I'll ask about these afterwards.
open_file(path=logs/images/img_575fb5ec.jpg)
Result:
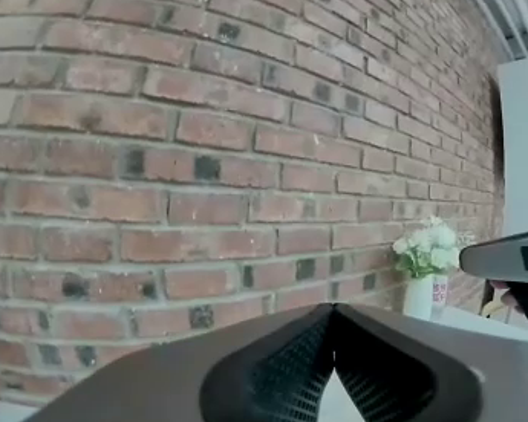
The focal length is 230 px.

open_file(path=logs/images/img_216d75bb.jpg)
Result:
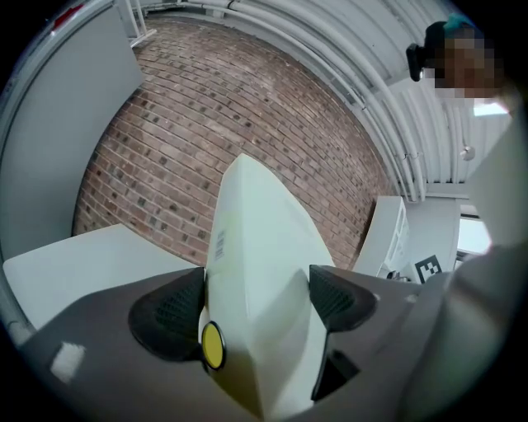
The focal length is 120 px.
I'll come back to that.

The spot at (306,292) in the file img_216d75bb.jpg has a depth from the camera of 0.082 m.
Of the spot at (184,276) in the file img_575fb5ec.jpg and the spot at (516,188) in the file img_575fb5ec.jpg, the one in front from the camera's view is the spot at (184,276) in the file img_575fb5ec.jpg.
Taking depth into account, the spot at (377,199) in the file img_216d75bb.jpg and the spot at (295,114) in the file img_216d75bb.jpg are 1.337 m apart.
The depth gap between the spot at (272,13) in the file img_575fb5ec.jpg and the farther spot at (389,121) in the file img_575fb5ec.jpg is 0.121 m.
